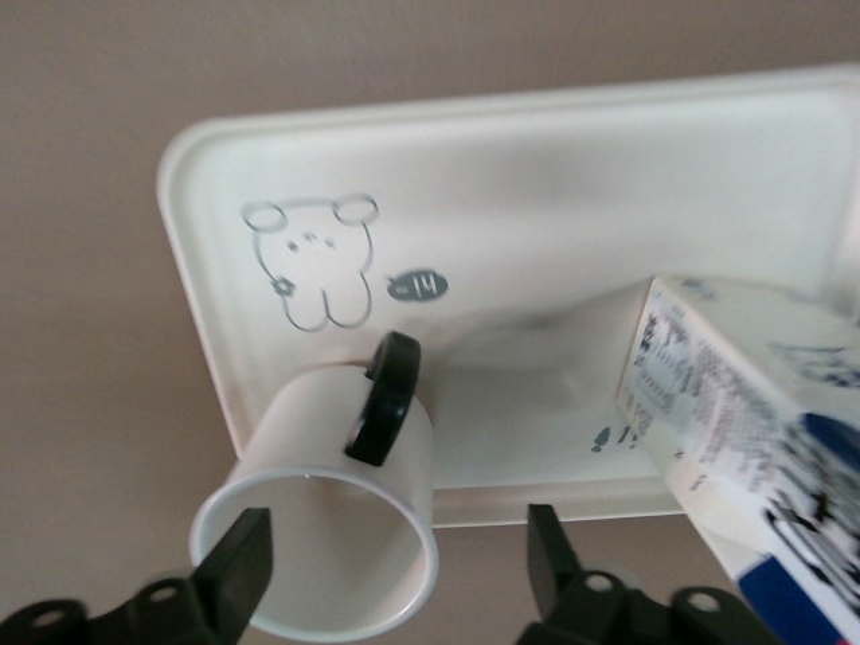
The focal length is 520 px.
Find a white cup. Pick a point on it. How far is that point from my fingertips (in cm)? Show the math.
Where the fingertips would meet: at (401, 525), depth ≈ 16.4 cm
White cup: at (354, 500), depth ≈ 28.7 cm
Forward = object depth − fingertip depth = 28.7 − 16.4 = 12.3 cm
Right of the fingertips ≈ -3.4 cm
Down from the fingertips ≈ 3.3 cm
Total distance = √(forward² + right² + down²) = √(12.3² + (-3.4)² + 3.3²) = 13.2 cm
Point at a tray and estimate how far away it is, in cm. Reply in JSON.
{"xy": [497, 229], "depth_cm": 23.2}
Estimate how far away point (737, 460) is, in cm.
18.2
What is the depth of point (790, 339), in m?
0.19
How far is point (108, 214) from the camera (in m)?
0.23
